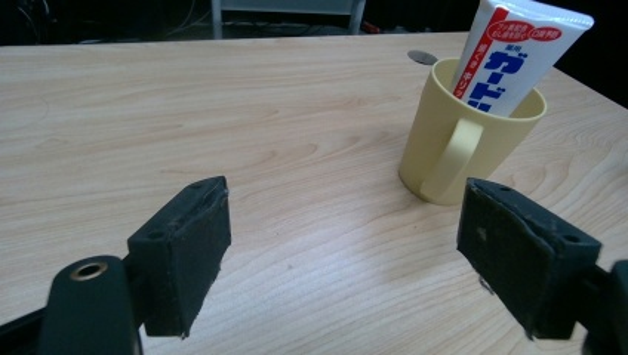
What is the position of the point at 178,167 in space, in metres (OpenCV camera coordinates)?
(-0.114, -0.008, 0.269)

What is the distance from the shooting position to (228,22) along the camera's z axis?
6.071ft

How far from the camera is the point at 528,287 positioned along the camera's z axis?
0.233 feet

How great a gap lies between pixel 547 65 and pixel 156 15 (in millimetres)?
1465

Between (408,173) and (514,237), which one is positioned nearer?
(514,237)

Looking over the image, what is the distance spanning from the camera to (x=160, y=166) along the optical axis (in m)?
0.268

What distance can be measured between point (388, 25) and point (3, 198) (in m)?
2.411

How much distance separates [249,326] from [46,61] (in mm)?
362

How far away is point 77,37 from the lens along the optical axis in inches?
58.43

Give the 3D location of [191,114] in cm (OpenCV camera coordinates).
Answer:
(-12.2, -6.3, 32.0)

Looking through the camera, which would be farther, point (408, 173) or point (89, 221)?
point (408, 173)

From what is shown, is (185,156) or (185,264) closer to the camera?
(185,264)

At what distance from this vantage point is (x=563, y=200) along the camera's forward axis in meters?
0.317

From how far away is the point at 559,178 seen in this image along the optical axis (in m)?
0.341

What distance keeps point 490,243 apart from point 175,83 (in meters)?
0.355

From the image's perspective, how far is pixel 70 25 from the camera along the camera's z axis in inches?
55.80

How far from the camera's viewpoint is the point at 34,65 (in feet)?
1.099
